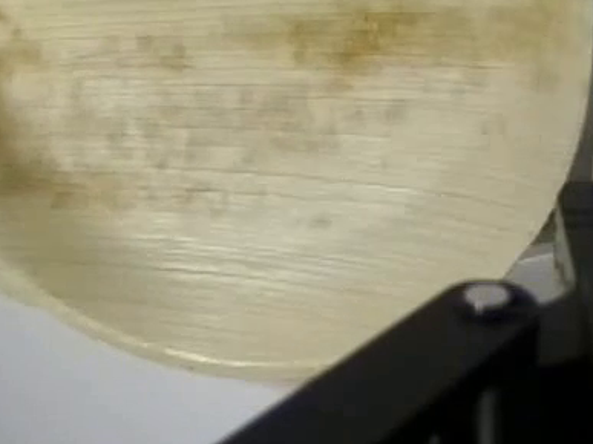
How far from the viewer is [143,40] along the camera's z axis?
344 millimetres

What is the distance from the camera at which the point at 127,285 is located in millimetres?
355

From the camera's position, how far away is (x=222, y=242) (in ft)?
1.16

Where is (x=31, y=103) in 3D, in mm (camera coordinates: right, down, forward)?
(-85, -40, 355)

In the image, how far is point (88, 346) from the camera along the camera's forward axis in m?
0.43

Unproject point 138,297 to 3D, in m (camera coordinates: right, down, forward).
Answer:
(-0.049, 0.023, 0.355)

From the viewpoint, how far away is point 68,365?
1.414ft

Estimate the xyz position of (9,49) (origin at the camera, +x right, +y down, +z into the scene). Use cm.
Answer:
(-9.1, -5.7, 35.1)

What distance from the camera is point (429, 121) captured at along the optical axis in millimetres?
322

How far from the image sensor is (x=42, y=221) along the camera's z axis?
35.6 cm

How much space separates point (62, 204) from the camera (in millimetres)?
358

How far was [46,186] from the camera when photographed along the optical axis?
1.174 feet
